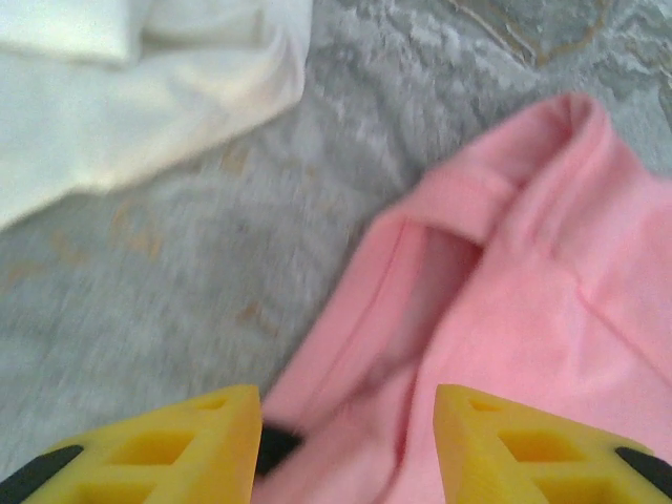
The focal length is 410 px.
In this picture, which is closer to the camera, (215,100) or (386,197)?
(215,100)

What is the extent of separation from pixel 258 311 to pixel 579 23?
0.147 m

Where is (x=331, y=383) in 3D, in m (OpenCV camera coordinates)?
(-0.003, 0.041, 0.128)

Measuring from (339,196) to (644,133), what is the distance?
117mm

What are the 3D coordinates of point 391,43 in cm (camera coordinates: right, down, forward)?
(1.6, -6.6, 12.9)

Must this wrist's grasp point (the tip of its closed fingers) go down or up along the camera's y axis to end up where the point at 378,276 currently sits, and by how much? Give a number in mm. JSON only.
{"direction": "up", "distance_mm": 27}

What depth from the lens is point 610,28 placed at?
0.476ft

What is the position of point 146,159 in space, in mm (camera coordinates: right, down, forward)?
(-49, -23, 102)

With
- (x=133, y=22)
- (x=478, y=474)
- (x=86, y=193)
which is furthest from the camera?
(x=86, y=193)

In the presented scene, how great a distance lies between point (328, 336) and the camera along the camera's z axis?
0.128m

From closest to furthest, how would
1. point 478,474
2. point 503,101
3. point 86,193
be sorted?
point 478,474 → point 86,193 → point 503,101

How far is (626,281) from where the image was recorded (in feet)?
0.480

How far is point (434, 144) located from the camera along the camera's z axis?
0.435 feet

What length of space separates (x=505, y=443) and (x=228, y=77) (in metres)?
0.099

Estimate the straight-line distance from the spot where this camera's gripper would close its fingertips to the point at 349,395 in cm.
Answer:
3.8

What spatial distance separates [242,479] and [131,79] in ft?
0.301

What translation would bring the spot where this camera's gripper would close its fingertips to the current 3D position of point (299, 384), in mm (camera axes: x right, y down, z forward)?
(-14, 6, 33)

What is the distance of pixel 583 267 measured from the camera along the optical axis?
14.1cm

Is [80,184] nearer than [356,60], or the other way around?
[80,184]

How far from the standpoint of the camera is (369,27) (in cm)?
12.7

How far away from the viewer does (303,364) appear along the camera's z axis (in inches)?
4.97

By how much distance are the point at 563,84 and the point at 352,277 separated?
0.328ft

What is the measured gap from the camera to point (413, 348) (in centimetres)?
13.3

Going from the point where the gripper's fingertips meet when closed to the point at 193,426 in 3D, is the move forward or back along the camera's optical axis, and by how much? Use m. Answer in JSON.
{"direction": "back", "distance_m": 0.022}

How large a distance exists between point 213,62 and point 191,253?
0.170 ft

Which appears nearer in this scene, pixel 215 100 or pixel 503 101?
pixel 215 100

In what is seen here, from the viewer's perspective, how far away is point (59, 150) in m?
0.099
